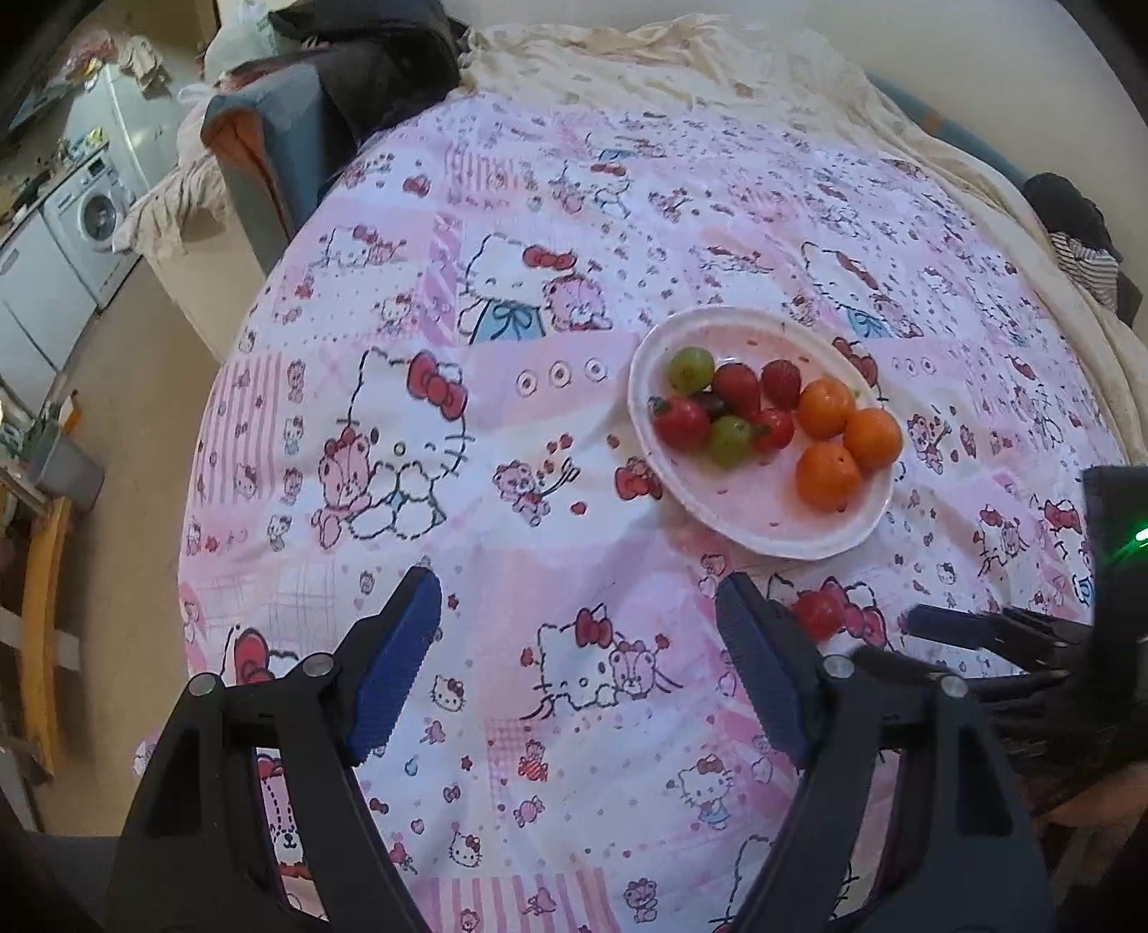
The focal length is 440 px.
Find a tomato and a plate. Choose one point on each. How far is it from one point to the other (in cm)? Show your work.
Tomato: at (679, 419), depth ~ 25.5 cm
Plate: at (751, 503), depth ~ 25.8 cm
Offset across the image ~ 7.0 cm
Depth offset = 25.8 - 25.5 = 0.3 cm
Distance = sqrt(offset across the image**2 + depth offset**2) = sqrt(7.0**2 + 0.3**2) = 7.0 cm
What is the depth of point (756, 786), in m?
0.149
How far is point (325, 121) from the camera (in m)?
0.333
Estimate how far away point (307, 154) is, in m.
0.318
